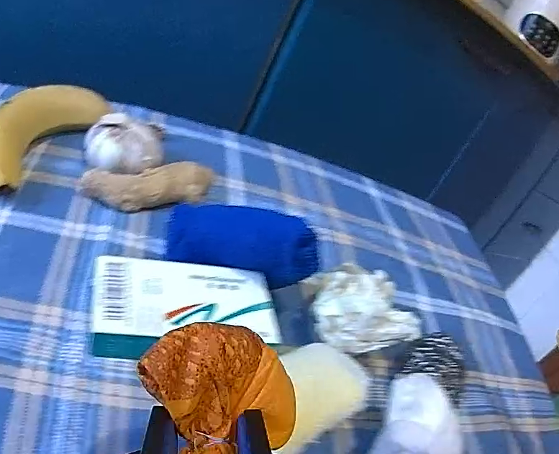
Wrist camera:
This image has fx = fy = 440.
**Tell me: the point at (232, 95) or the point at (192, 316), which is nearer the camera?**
the point at (192, 316)

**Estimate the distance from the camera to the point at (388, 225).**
41.0 cm

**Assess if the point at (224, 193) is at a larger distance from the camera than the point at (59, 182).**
yes

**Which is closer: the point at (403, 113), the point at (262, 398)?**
the point at (262, 398)

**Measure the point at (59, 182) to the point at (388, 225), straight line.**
28.6 cm

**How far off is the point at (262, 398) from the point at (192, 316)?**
9.2 cm

